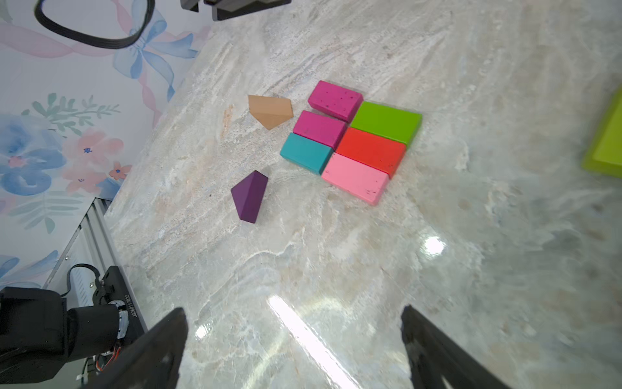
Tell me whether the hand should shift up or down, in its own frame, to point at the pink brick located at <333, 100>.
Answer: Up
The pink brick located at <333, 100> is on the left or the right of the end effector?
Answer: Right
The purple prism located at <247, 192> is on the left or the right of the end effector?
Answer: Left
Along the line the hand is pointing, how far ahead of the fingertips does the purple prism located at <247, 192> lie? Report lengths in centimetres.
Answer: 16.8cm
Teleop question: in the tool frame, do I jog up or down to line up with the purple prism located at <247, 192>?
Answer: Down
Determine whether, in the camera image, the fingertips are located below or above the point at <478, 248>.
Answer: Below
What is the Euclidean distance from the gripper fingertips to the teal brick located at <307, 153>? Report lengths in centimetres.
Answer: 18.1cm
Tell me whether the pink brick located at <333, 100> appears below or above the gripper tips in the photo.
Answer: Above
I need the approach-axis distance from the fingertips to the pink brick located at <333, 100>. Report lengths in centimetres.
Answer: 20.7cm
